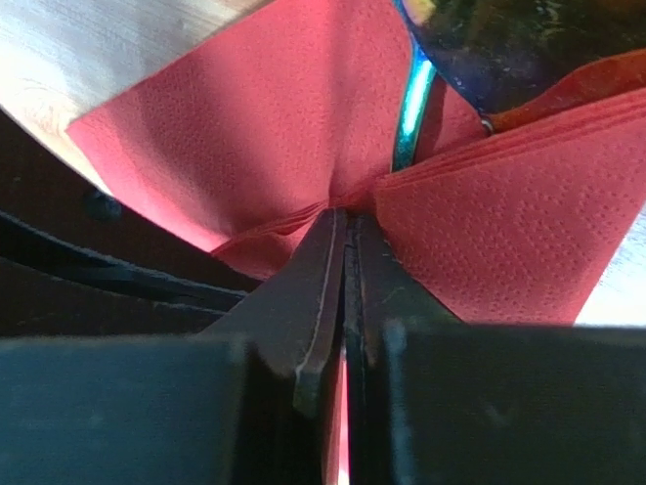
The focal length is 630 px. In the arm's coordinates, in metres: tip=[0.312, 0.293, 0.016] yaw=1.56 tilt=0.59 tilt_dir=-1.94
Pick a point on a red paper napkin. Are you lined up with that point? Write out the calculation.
Red paper napkin: at (241, 143)
Where the gripper would land: (351, 216)
Error right in the picture ~ -0.031 m
Error up in the picture ~ 0.011 m
Picture right, in the arm's axes = (cos(yaw), sin(yaw)) = (cos(1.56), sin(1.56)) = (0.011, 1.000)
Picture up, in the arm's axes = (-sin(yaw), cos(yaw)) = (-1.000, 0.011)
Move = error right * picture right + error up * picture up = -0.031 * (0.011, 1.000) + 0.011 * (-1.000, 0.011) = (-0.011, -0.031) m
Goal = tip + move = (0.312, 0.293) + (-0.011, -0.031) = (0.301, 0.262) m
Length of the move = sqrt((-0.011)**2 + (-0.031)**2) = 0.033 m
Lined up (within 0.02 m)? 0.033 >= 0.02, so no
